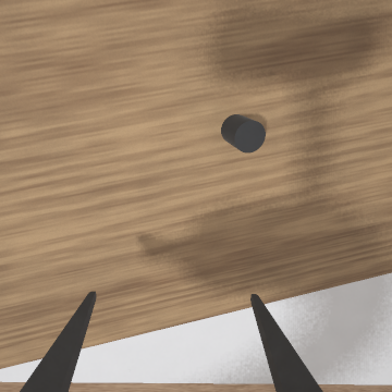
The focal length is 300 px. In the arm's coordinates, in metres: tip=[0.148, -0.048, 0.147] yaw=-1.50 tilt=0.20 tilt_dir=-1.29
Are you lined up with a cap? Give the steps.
Cap: at (243, 133)
Spot straight below the gripper: (156, 231)
Error right in the image ≈ 0.040 m
Error up in the image ≈ 0.061 m
Image right, in the arm's axes = (cos(yaw), sin(yaw)) = (cos(-1.50), sin(-1.50)) = (0.071, -0.997)
Image up, in the arm's axes = (-sin(yaw), cos(yaw)) = (0.997, 0.071)
Move = error right · image right + error up · image up = 0.040 · (0.071, -0.997) + 0.061 · (0.997, 0.071) = (0.064, -0.036) m
Goal = tip + move = (0.148, -0.048) + (0.064, -0.036) = (0.212, -0.084) m
Length of the move = √(0.064² + (-0.036)²) = 0.073 m
Lined up (within 0.02 m)? 0.073 ≥ 0.02, so no
